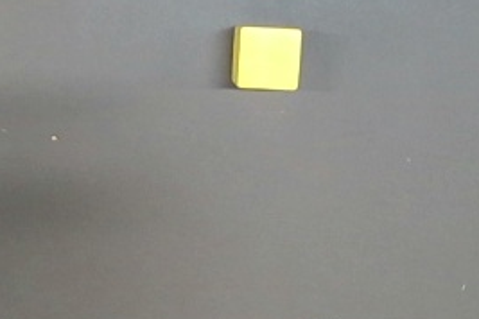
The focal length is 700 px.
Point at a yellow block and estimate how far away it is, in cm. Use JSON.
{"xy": [266, 52], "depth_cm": 55.8}
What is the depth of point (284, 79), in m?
0.560
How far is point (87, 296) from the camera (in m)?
0.636
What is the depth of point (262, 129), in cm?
61.5
